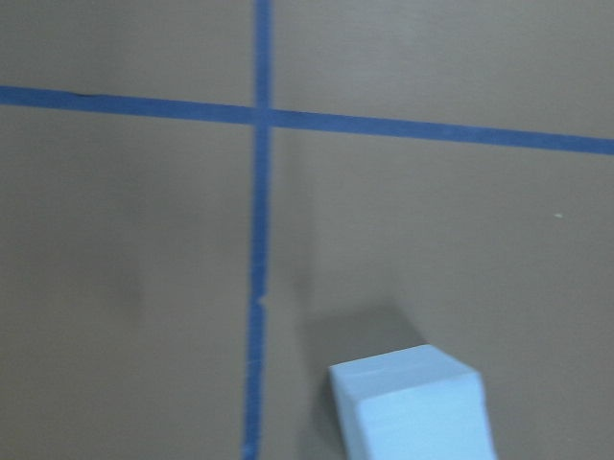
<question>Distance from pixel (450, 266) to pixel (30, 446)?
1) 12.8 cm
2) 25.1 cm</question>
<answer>2) 25.1 cm</answer>
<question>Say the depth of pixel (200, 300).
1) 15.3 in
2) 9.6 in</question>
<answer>2) 9.6 in</answer>
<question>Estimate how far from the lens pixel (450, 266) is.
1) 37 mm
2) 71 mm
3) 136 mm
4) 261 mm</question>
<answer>4) 261 mm</answer>
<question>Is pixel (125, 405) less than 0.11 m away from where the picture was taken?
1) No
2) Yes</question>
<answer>1) No</answer>
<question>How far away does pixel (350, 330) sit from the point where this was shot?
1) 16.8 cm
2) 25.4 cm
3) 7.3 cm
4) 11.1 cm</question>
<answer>2) 25.4 cm</answer>
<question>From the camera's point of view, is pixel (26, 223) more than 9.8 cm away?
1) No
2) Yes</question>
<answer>2) Yes</answer>
